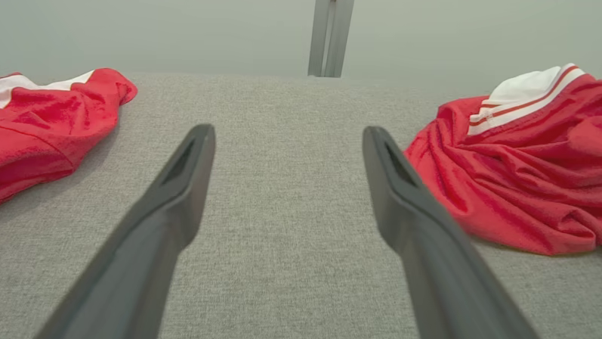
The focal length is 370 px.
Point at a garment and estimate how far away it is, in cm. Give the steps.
Position in the image: (534, 162)
Edge pixels: (535, 252), (560, 67)
Apparent size = √((560 − 535)² + (252 − 67)²) = 187 px
True size ≈ 14.6 cm
Distance = focal length × true size ÷ apparent size = 370 × 14.6 ÷ 187 = 28.9 cm
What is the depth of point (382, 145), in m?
0.096
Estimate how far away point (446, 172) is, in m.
0.298
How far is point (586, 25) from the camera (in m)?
0.869
